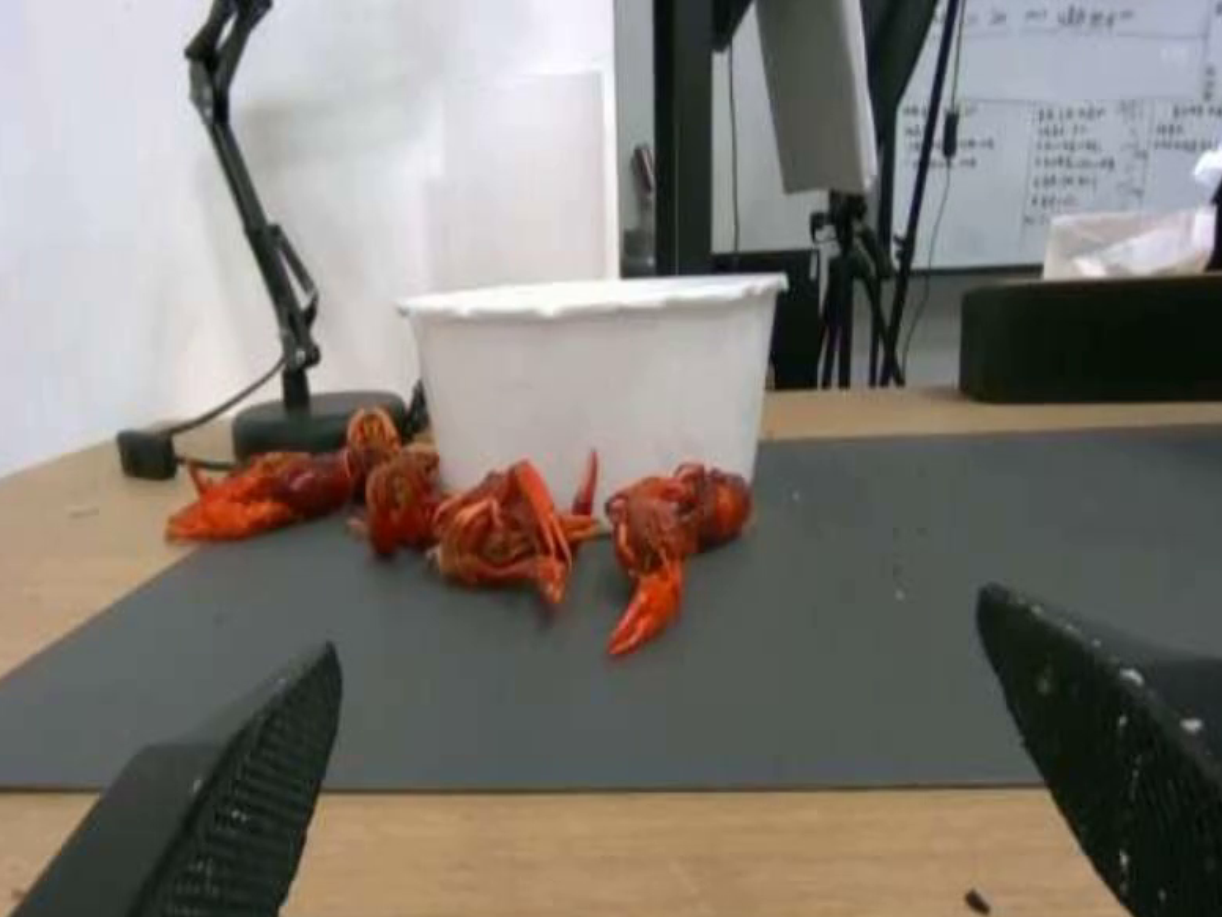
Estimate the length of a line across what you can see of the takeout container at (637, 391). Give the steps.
Physical span ≈ 17.9 cm
Edges: (428, 401), (763, 385)
Span in pixels = sqrt((763 - 428)^2 + (401 - 385)^2) = 335 px
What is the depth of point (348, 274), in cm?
78.4
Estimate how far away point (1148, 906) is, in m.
0.084
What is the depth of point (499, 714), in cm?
24.7
